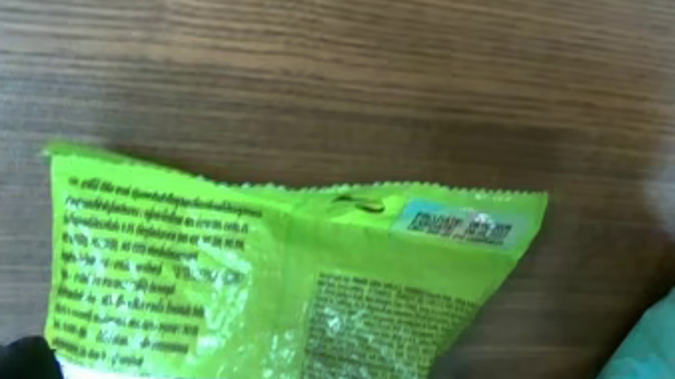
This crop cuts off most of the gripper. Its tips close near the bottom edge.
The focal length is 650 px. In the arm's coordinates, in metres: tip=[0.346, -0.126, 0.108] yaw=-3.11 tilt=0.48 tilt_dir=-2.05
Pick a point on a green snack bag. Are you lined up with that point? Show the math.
Green snack bag: at (260, 304)
Going straight down, the gripper lands at: (305, 249)
Gap right in the image ≈ -0.012 m
Gap up in the image ≈ -0.015 m
Image right, in the arm's axes = (cos(yaw), sin(yaw)) = (cos(-3.11), sin(-3.11)) = (-1.000, -0.032)
Image up, in the arm's axes = (-sin(yaw), cos(yaw)) = (0.032, -1.000)
Move = gap right × image right + gap up × image up = -0.012 × (-1.000, -0.032) + (-0.015) × (0.032, -1.000) = (0.012, 0.015) m
Target = tip + move = (0.346, -0.126) + (0.012, 0.015) = (0.358, -0.111) m
Distance to move = √(0.012² + 0.015²) = 0.019 m
Lined up (within 0.02 m)? 0.019 < 0.02, so yes
